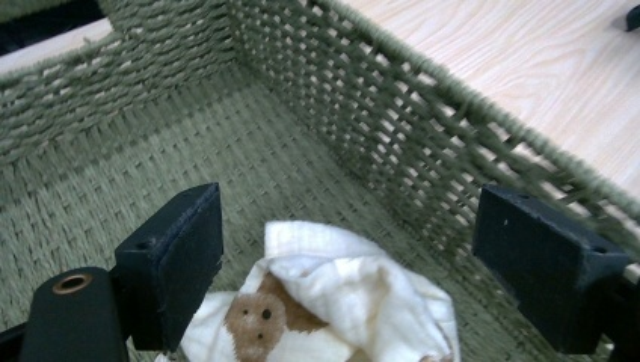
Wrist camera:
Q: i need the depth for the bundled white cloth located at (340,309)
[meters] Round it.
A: 0.16 m
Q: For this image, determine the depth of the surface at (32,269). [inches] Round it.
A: 8 in
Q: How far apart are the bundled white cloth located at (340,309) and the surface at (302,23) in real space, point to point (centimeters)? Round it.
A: 16 cm
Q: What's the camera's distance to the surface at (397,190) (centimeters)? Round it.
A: 21 cm
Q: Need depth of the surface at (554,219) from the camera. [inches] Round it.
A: 3 in
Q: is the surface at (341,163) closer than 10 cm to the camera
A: no
